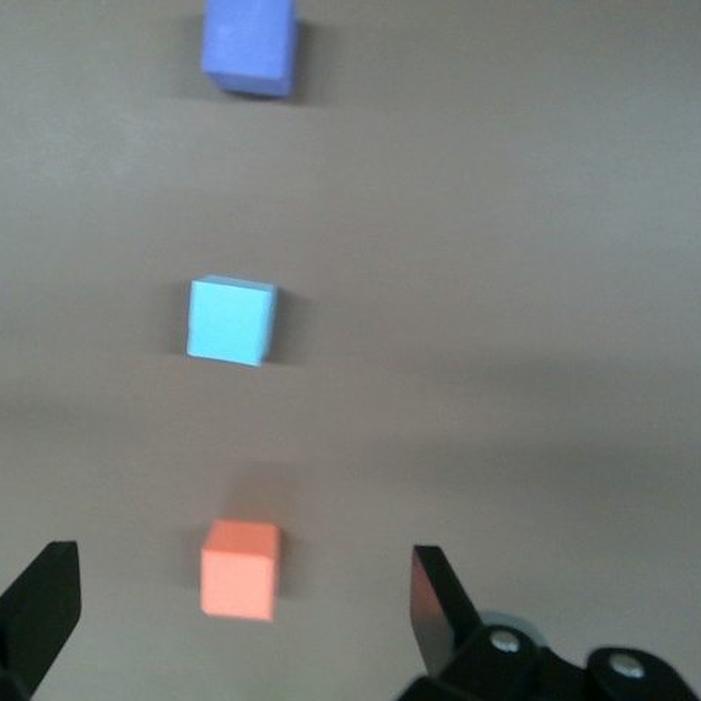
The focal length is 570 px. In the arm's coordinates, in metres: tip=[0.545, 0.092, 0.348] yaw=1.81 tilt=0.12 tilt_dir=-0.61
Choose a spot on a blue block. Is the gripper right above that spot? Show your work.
Blue block: at (250, 35)
Going straight down, the gripper lands at: (308, 342)
Gap right in the picture ≈ -0.038 m
Gap up in the picture ≈ 0.237 m
Picture right, in the arm's axes = (cos(yaw), sin(yaw)) = (cos(1.81), sin(1.81)) = (-0.237, 0.972)
Picture up, in the arm's axes = (-sin(yaw), cos(yaw)) = (-0.972, -0.237)
Move = gap right * picture right + gap up * picture up = -0.038 * (-0.237, 0.972) + 0.237 * (-0.972, -0.237) = (-0.221, -0.093) m
Goal = tip + move = (0.545, 0.092) + (-0.221, -0.093) = (0.324, -0.001) m
Distance to move = sqrt((-0.221)^2 + (-0.093)^2) = 0.240 m
Lined up (within 0.02 m)? 0.240 >= 0.02, so no
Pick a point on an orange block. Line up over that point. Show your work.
Orange block: at (241, 548)
Going straight down, the gripper lands at: (308, 342)
Gap right in the picture ≈ -0.059 m
Gap up in the picture ≈ -0.183 m
Picture right, in the arm's axes = (cos(yaw), sin(yaw)) = (cos(1.81), sin(1.81)) = (-0.237, 0.972)
Picture up, in the arm's axes = (-sin(yaw), cos(yaw)) = (-0.972, -0.237)
Move = gap right * picture right + gap up * picture up = -0.059 * (-0.237, 0.972) + (-0.183) * (-0.972, -0.237) = (0.192, -0.014) m
Goal = tip + move = (0.545, 0.092) + (0.192, -0.014) = (0.737, 0.078) m
Distance to move = sqrt(0.192^2 + (-0.014)^2) = 0.193 m
Lined up before the move (within 0.02 m)? 0.193 >= 0.02, so no
